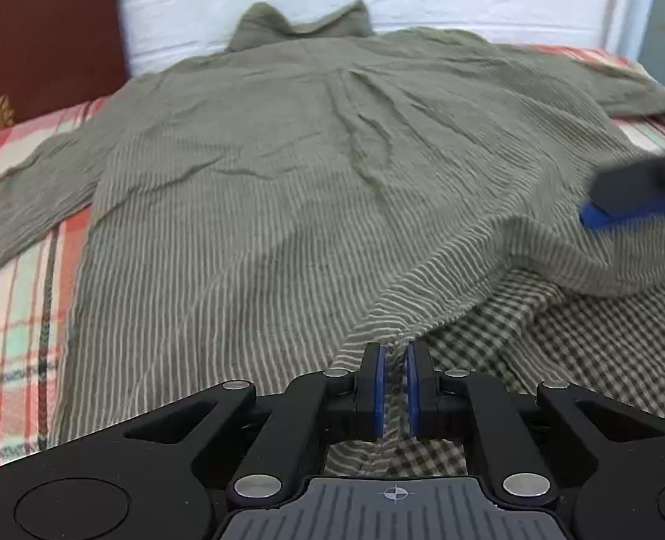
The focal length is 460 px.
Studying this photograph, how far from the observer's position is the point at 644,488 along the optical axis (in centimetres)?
5.1

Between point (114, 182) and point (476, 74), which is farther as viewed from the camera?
point (476, 74)

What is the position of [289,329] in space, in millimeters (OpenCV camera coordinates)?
(-21, 28, 217)

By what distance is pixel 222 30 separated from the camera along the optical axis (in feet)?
1.628

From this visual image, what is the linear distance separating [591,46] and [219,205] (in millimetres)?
751

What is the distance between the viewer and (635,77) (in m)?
0.446

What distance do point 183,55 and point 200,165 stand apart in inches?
10.29

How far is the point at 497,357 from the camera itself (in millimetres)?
193

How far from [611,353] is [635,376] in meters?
0.018

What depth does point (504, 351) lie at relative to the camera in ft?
0.642

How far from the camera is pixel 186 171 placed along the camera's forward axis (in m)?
0.328

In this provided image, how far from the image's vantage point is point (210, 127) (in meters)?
0.379

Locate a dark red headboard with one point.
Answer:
[1, 25]

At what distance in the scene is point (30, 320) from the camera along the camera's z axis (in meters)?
0.240

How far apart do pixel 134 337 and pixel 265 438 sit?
17.0cm

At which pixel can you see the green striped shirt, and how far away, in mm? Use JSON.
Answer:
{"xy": [313, 172], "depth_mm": 321}

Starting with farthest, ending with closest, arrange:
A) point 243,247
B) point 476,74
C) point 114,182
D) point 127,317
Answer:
point 476,74
point 114,182
point 243,247
point 127,317

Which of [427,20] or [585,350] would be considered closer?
[585,350]

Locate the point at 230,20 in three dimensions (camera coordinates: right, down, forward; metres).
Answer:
(-0.135, -0.302, 0.491)
